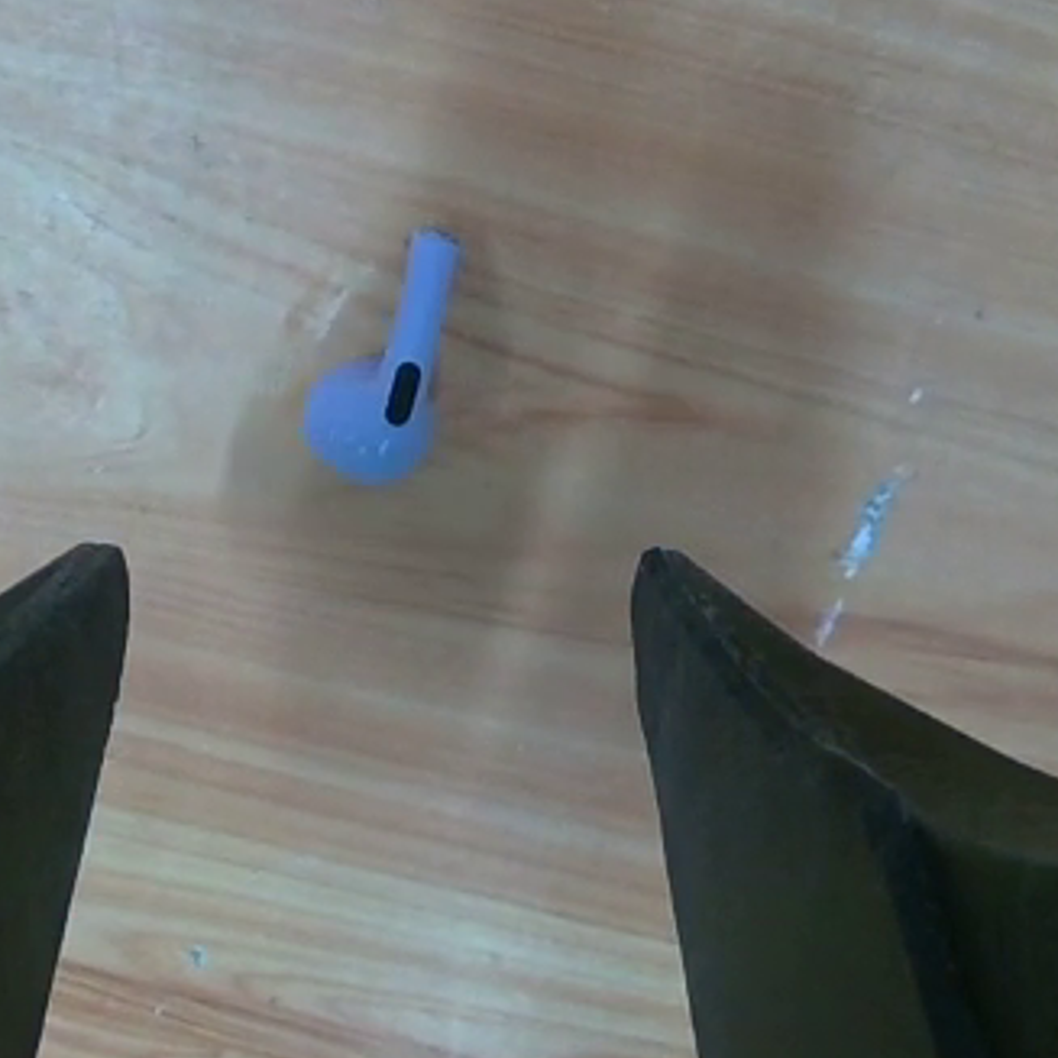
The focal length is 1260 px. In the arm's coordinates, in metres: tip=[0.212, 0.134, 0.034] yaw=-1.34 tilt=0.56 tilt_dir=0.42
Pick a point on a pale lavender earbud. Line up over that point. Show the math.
Pale lavender earbud: at (370, 409)
Spot straight below the gripper: (403, 506)
Error right in the image ≈ -0.003 m
Error up in the image ≈ 0.016 m
Image right, in the arm's axes = (cos(yaw), sin(yaw)) = (cos(-1.34), sin(-1.34)) = (0.229, -0.973)
Image up, in the arm's axes = (-sin(yaw), cos(yaw)) = (0.973, 0.229)
Move = error right × image right + error up × image up = -0.003 × (0.229, -0.973) + 0.016 × (0.973, 0.229) = (0.015, 0.007) m
New position = tip + move = (0.212, 0.134) + (0.015, 0.007) = (0.227, 0.141) m
Length of the move = √(0.015² + 0.007²) = 0.017 m
Already lined up (within 0.02 m)? 0.017 < 0.02, so yes
